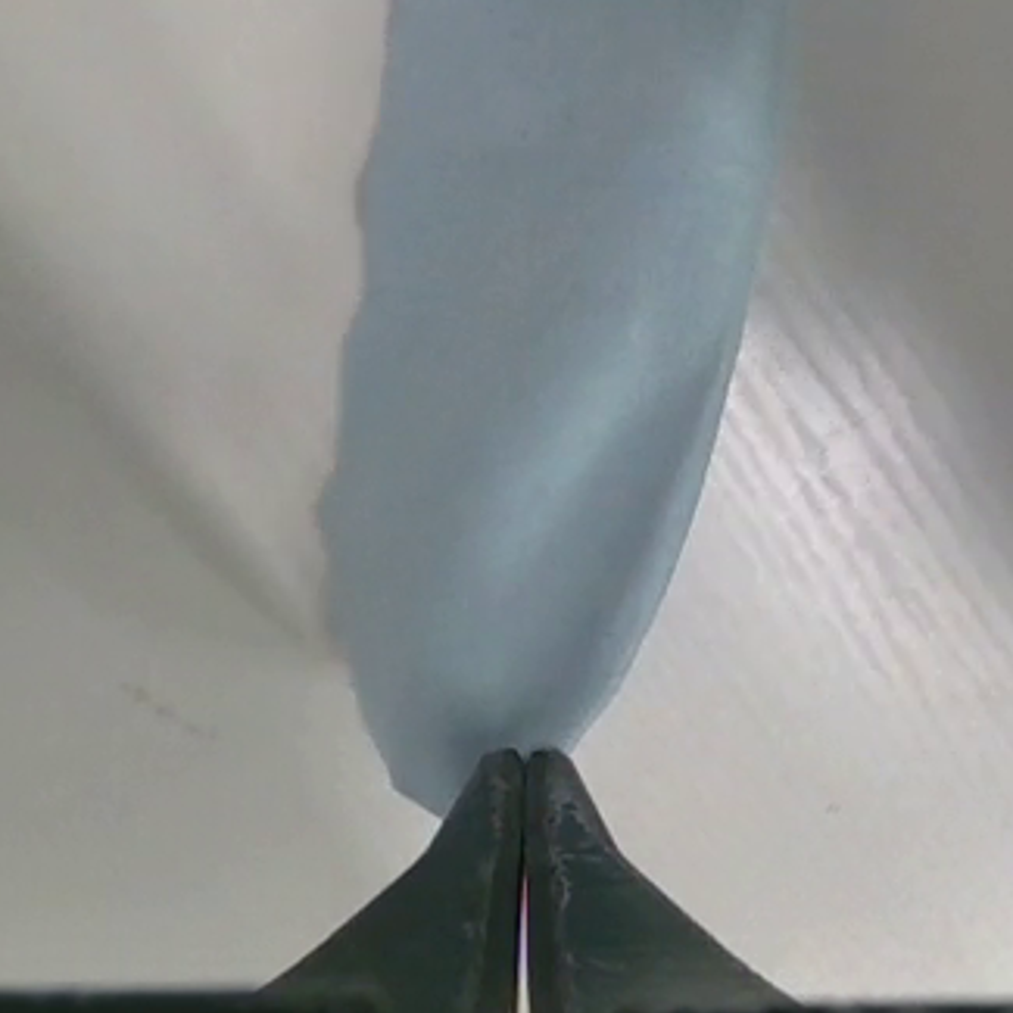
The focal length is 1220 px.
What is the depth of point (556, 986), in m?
0.081
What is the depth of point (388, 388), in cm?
18.7
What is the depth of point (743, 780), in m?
0.211
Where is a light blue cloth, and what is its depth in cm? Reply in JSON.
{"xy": [568, 172], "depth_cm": 18.0}
